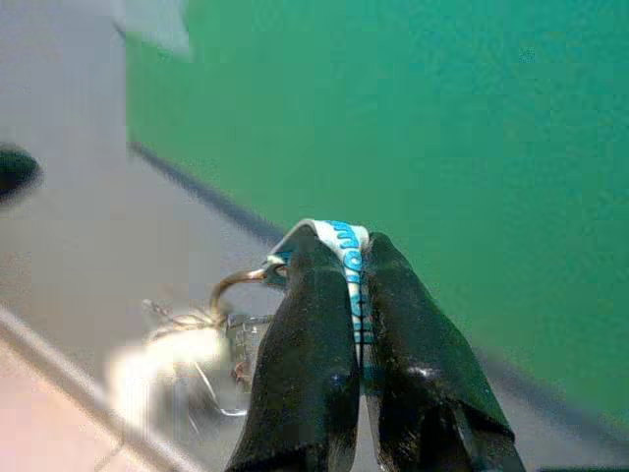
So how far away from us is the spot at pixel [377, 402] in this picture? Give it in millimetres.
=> That's 66 mm.
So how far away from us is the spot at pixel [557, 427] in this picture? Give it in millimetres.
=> That's 254 mm.
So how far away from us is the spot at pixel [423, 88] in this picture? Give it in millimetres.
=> That's 208 mm.
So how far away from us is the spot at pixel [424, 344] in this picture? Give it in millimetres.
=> That's 60 mm.
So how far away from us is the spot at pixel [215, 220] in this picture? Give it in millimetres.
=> That's 341 mm.
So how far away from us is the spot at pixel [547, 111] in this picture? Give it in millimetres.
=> That's 185 mm.
